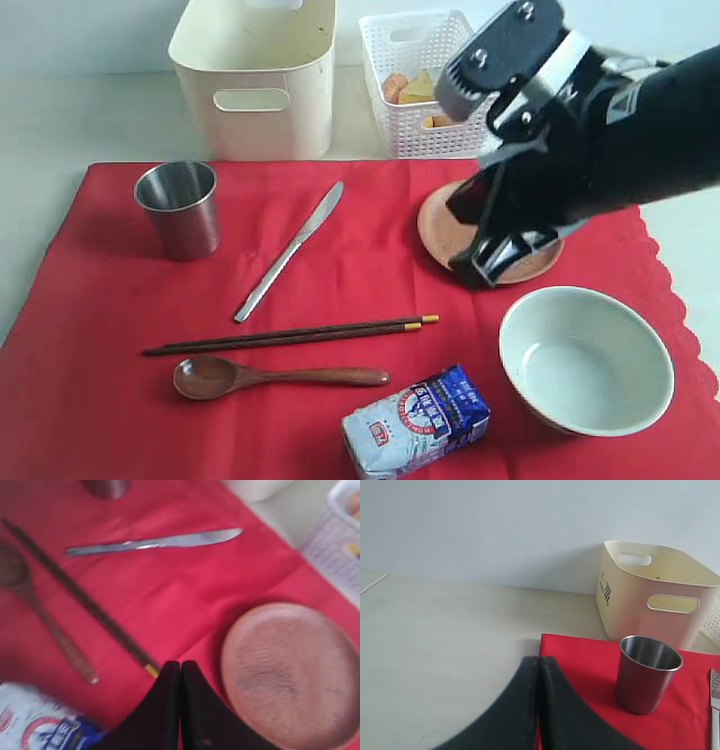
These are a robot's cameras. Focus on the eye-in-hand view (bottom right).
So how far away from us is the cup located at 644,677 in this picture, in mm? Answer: 330 mm
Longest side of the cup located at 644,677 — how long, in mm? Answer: 100 mm
